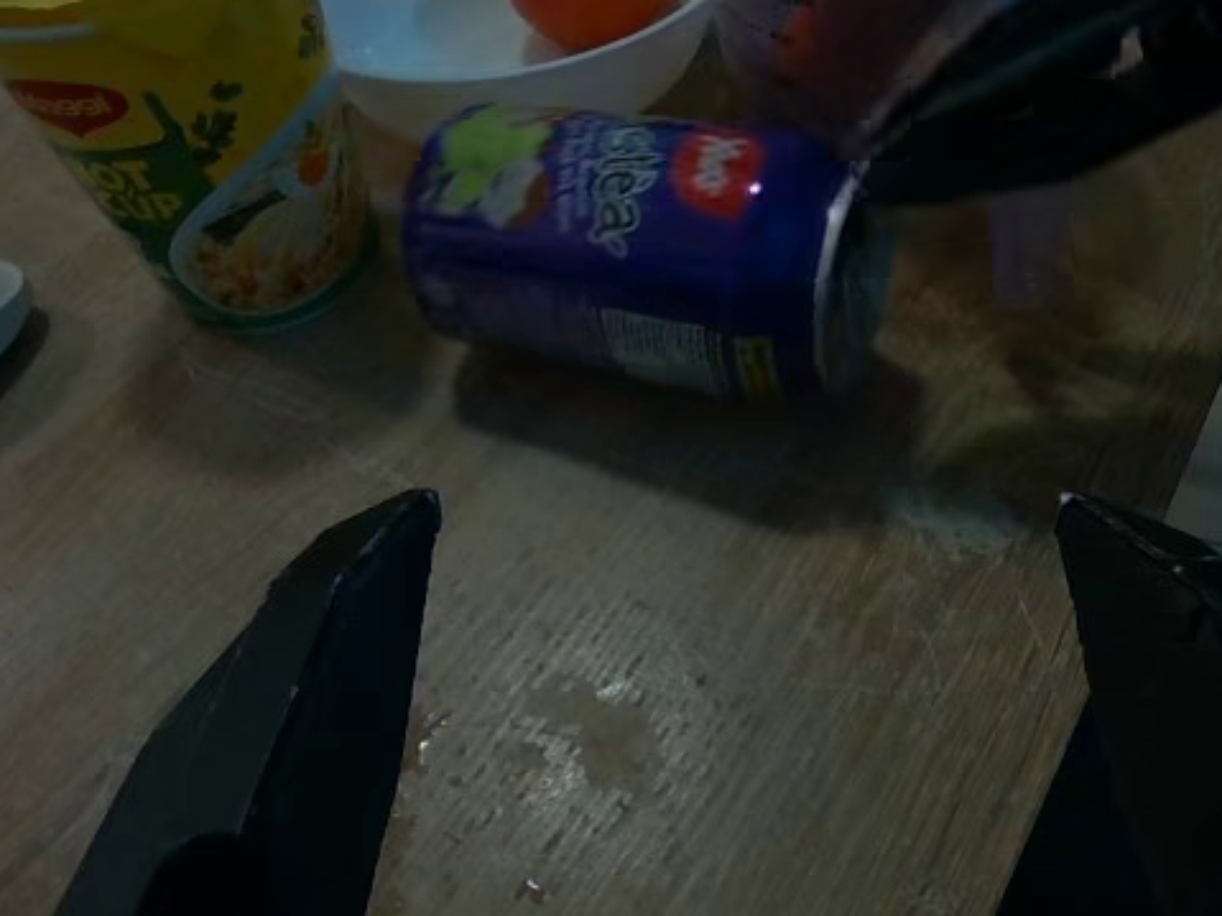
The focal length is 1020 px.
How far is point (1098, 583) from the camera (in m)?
0.098
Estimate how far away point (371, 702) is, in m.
0.084
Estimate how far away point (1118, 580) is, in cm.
9.4
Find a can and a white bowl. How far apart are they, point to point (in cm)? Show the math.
Can: at (692, 253), depth ≈ 23.5 cm
White bowl: at (429, 42), depth ≈ 39.3 cm
Difference across the image ≈ 14.4 cm
Depth difference = 39.3 − 23.5 = 15.8 cm
Total distance = √(difference across the image² + depth difference²) = √(14.4² + 15.8²) = 21.4 cm
